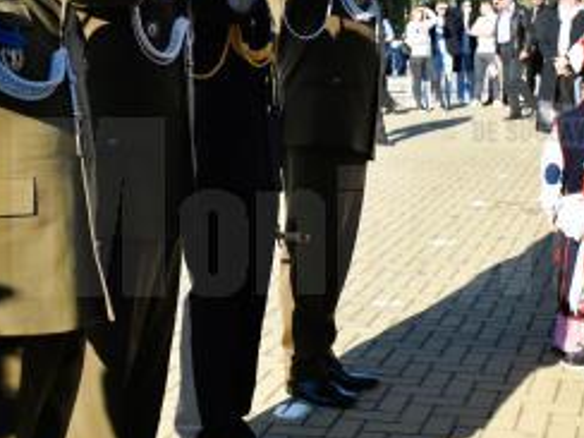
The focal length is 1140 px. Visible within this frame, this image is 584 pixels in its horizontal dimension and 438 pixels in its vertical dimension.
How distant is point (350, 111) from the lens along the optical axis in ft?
16.0

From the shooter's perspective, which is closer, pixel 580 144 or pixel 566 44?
pixel 580 144

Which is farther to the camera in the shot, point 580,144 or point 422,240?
point 422,240

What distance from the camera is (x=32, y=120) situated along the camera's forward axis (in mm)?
2545

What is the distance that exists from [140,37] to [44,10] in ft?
2.21

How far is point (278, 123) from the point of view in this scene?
4.39 meters

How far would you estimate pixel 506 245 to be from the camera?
9.08 meters

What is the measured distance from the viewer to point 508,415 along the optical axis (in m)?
5.16

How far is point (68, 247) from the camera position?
2605 mm

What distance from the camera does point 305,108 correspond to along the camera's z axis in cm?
485

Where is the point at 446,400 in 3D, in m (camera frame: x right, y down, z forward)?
(0.73, 0.86, 5.38)

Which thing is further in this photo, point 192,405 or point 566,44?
point 566,44

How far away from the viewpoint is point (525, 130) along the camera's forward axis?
690 inches

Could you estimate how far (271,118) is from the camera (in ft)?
14.0

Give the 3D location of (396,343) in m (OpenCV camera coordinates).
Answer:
(0.59, 0.70, 6.40)

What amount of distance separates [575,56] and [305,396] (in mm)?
2445

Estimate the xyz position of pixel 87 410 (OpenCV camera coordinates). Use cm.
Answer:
(-61, 57, 343)

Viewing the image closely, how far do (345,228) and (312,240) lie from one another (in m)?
0.19

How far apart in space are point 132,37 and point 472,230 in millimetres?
6766

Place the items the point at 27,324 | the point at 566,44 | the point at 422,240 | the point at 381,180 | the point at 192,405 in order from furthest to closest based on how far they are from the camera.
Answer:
1. the point at 566,44
2. the point at 381,180
3. the point at 422,240
4. the point at 192,405
5. the point at 27,324

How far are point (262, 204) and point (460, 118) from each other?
51.8ft

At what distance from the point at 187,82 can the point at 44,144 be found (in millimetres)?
1135

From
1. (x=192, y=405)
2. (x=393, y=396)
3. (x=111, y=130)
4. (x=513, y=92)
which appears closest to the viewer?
(x=111, y=130)
